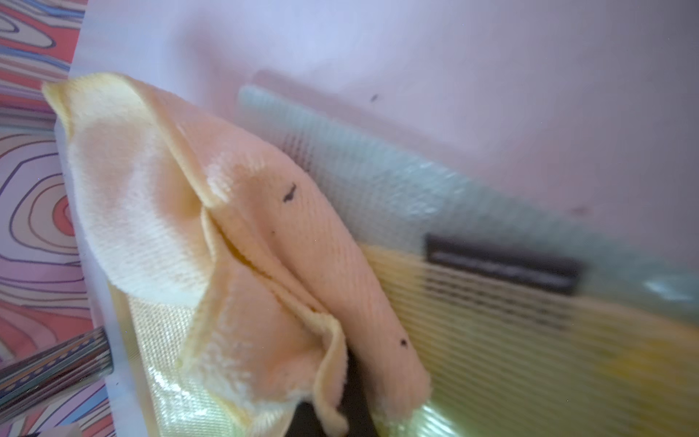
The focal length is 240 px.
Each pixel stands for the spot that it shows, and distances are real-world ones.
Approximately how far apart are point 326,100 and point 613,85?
76mm

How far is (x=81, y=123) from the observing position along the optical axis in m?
0.101

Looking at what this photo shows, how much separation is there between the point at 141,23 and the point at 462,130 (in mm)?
254

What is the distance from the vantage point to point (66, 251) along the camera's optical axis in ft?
1.667

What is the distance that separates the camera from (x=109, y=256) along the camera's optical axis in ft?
0.296

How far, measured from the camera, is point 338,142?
0.091 meters

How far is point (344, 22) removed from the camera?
3.32 inches

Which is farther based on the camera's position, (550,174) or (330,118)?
(330,118)

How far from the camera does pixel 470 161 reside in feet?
0.222

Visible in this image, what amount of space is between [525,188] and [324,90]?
0.071m

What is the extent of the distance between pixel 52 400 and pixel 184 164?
0.575 meters

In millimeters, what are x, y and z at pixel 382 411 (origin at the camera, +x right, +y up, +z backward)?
(14, -60, -81)

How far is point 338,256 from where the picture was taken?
8.6cm

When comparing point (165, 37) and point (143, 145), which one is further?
point (165, 37)

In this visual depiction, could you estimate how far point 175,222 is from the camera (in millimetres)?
86

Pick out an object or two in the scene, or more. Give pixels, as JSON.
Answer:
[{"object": "bag", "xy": [510, 359]}, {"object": "cloth", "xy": [245, 245]}]

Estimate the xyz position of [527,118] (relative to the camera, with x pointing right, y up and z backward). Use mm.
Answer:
(47, 23, -61)

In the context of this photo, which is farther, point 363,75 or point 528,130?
point 363,75
